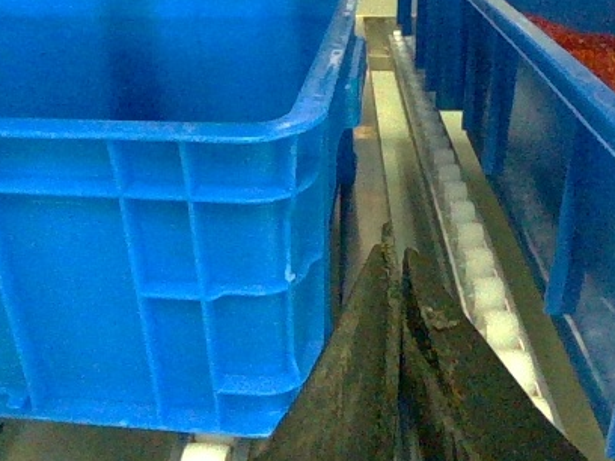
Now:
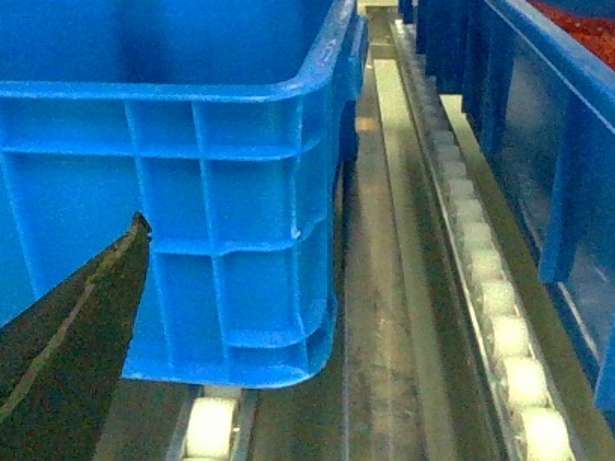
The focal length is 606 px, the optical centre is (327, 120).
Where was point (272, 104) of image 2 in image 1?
[264, 145]
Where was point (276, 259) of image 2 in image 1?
[269, 303]
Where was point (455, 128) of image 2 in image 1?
[456, 146]
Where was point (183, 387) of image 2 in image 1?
[171, 435]
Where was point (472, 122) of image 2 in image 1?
[473, 141]
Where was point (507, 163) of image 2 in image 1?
[509, 185]
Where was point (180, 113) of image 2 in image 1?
[166, 153]
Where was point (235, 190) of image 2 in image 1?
[226, 232]
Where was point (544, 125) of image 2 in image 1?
[550, 150]
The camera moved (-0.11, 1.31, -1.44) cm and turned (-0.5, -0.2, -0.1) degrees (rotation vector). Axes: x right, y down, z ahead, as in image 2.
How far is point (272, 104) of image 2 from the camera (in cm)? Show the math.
Match in image 1: (264, 145)
Lens distortion: small
Without the rotation = (264, 145) rotated by (0.5, 0.2, 0.1) degrees = (266, 140)
Shift in y = 140 − 104 = 36 px
Pixels from centre = 140 − 120 = 20 px
Depth = (focal length × move down − pixels from centre × move ahead) / shift = (606 × 1.31 − 20 × (-1.44)) / 36 = (793.86 − (-28.8)) / 36 = 822.66 / 36 = 22.9 cm
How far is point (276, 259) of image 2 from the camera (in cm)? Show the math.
Match in image 1: (269, 303)
Lens distortion: small
Without the rotation = (269, 303) rotated by (0.5, 0.2, 0.1) degrees = (271, 297)
Shift in y = 297 − 259 = 38 px
Pixels from centre = 297 − 120 = 177 px
Depth = (focal length × move down − pixels from centre × move ahead) / shift = (606 × 1.31 − 177 × (-1.44)) / 38 = (793.86 − (-254.88)) / 38 = 1048.74 / 38 = 27.6 cm
